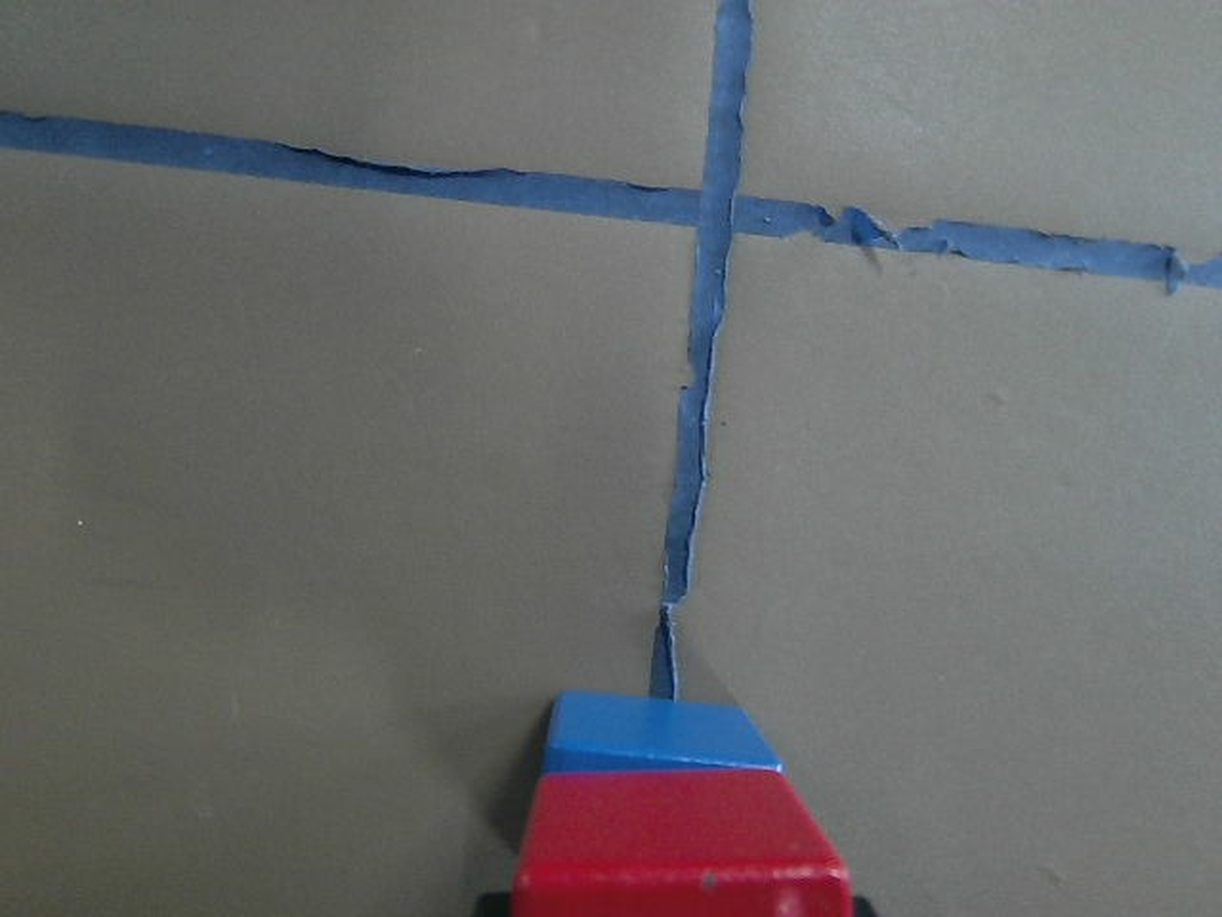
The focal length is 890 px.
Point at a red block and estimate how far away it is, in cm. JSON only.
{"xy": [642, 841], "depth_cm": 14.1}
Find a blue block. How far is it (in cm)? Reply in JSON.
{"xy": [638, 740], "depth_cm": 19.3}
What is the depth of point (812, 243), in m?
0.239
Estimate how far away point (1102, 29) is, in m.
0.244
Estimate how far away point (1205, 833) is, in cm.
23.8
